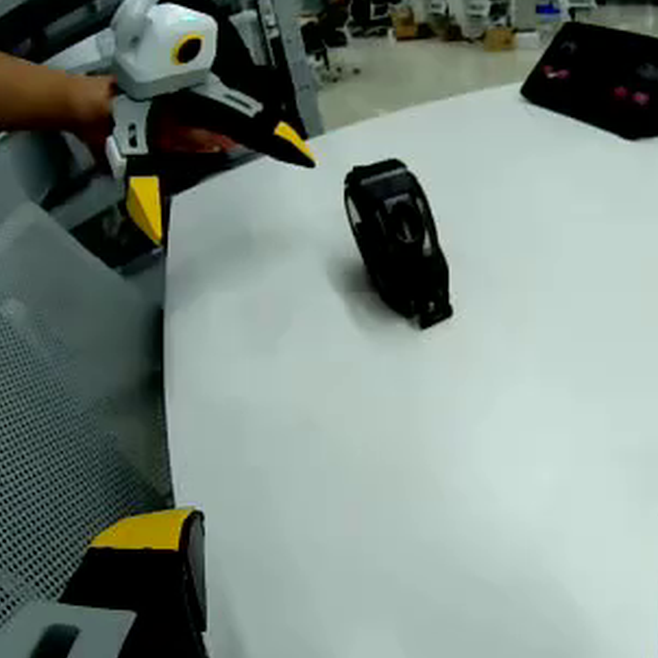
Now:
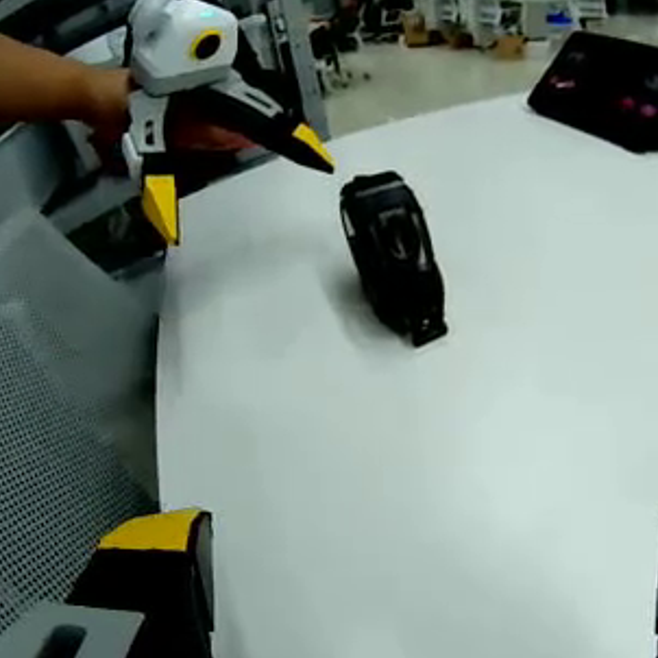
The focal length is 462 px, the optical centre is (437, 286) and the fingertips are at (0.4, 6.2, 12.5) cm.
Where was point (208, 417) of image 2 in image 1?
[206, 412]
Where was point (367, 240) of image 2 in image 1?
[373, 226]
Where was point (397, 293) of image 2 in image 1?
[403, 277]
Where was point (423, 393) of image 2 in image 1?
[427, 381]
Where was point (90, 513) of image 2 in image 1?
[100, 506]
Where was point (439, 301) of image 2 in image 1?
[445, 284]
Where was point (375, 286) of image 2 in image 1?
[382, 272]
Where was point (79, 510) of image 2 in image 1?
[88, 504]
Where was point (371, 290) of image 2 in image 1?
[377, 276]
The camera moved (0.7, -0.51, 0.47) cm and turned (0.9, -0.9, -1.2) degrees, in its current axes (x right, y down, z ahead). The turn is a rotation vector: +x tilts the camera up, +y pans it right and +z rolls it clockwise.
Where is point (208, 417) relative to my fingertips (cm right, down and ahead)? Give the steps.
In image 1: (206, 412)
Lens distortion: too large to triangulate
Depth ≈ 24.6 cm
Right of the camera ≈ -13.8 cm
Down from the camera ≈ 7.9 cm
Offset = (right, down, depth) − fingertips = (-13.8, 7.9, 24.6) − (0.4, 6.2, 12.5) = (-14.2, 1.7, 12.1) cm
If I closed now, would that point be between the fingertips? no
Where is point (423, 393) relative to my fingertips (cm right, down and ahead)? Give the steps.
In image 1: (427, 381)
Lens distortion: small
With the camera's turn undone = (427, 381) rotated by (-0.9, 0.9, 1.2) degrees = (432, 388)
Disparity in x = 432 − 423 = 9 px, too small to triangulate
Depth ≈ 24.6 cm
Right of the camera = (x − centre x) × depth / focal length = (423 − 437) × 24.6 / 462 = -0.7 cm
Down from the camera = (y − centre y) × depth / focal length = (393 − 286) × 24.6 / 462 = 5.7 cm
Offset = (right, down, depth) − fingertips = (-0.7, 5.7, 24.6) − (0.4, 6.2, 12.5) = (-1.1, -0.5, 12.1) cm
If I closed now, would that point be between the fingertips? no
